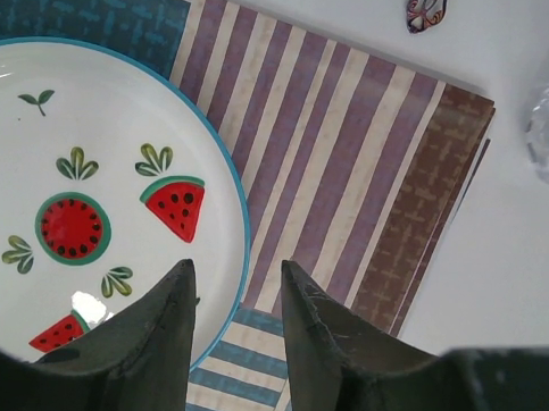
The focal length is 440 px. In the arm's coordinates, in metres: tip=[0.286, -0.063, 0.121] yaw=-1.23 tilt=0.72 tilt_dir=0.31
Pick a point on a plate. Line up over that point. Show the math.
Plate: at (49, 176)
Going straight down, the gripper lands at: (234, 225)
Error right in the picture ~ -0.101 m
Error up in the picture ~ 0.027 m
Picture right, in the arm's axes = (cos(yaw), sin(yaw)) = (cos(-1.23), sin(-1.23)) = (0.334, -0.942)
Picture up, in the arm's axes = (-sin(yaw), cos(yaw)) = (0.942, 0.334)
Move = error right * picture right + error up * picture up = -0.101 * (0.334, -0.942) + 0.027 * (0.942, 0.334) = (-0.008, 0.104) m
Goal = tip + move = (0.286, -0.063) + (-0.008, 0.104) = (0.278, 0.041) m
Distance to move = sqrt((-0.008)**2 + 0.104**2) = 0.104 m
Lined up before moving (within 0.02 m)? 0.104 >= 0.02, so no
